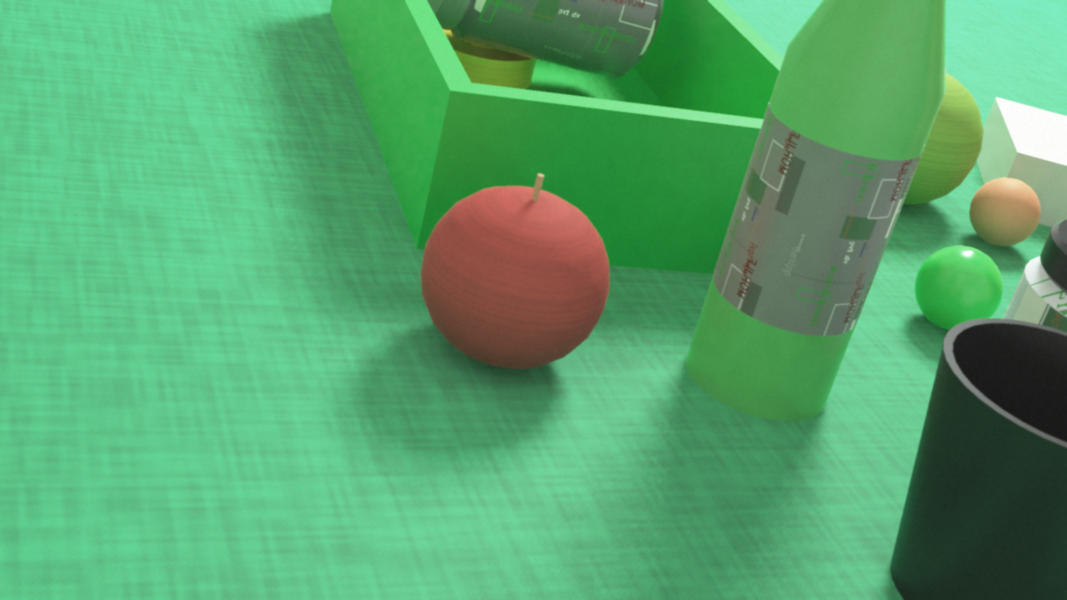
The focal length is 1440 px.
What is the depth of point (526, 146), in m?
0.62
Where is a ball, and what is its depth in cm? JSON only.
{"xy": [958, 287], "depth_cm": 65.6}
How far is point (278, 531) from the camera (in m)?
0.44
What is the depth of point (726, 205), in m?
0.66
